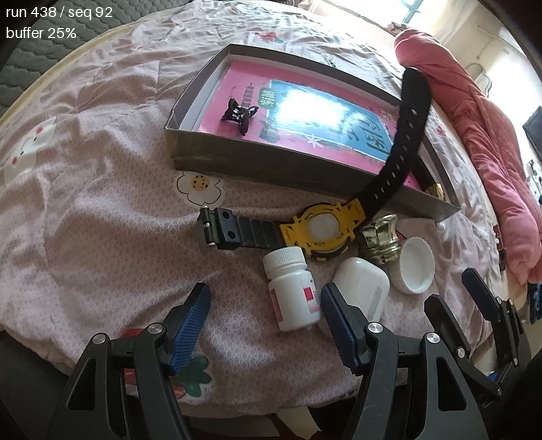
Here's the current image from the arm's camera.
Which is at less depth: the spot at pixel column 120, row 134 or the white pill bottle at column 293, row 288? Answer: The white pill bottle at column 293, row 288.
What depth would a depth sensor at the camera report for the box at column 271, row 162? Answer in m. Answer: About 0.136 m.
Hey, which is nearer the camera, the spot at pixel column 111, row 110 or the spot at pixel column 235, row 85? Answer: The spot at pixel column 111, row 110.
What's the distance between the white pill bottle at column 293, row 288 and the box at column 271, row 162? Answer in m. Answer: About 0.082 m.
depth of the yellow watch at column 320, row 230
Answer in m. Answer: About 0.147 m.
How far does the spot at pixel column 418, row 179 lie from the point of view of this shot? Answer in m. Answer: About 0.202 m.
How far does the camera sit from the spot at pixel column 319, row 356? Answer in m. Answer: About 0.118 m.
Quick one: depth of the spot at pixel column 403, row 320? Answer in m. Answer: About 0.135 m.
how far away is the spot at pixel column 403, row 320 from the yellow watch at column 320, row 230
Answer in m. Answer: About 0.105 m.
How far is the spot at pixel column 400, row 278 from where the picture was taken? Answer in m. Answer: About 0.141 m.
